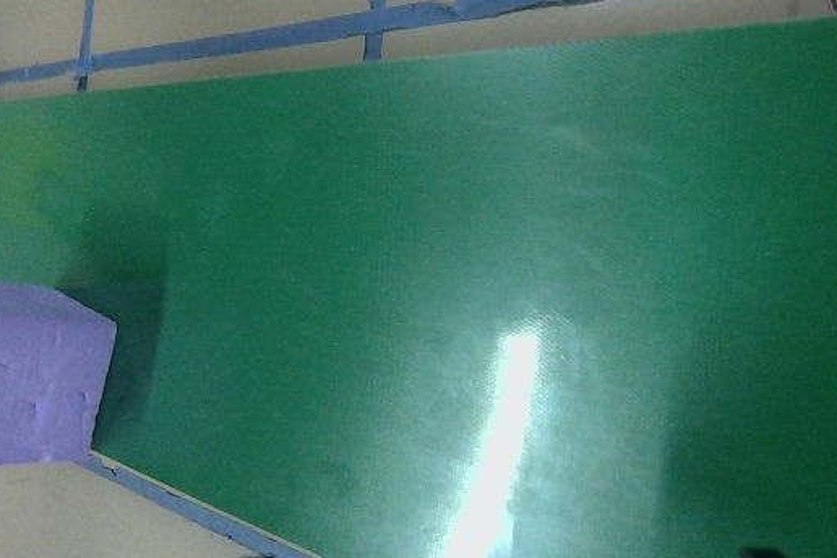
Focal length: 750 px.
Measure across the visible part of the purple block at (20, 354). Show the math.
Physical span ≈ 7.2 cm
Edges: (20, 284), (20, 461)
Apparent span = 461 − 284 = 177 px
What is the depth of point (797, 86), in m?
0.152
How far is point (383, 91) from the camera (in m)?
0.219
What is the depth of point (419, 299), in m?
0.211
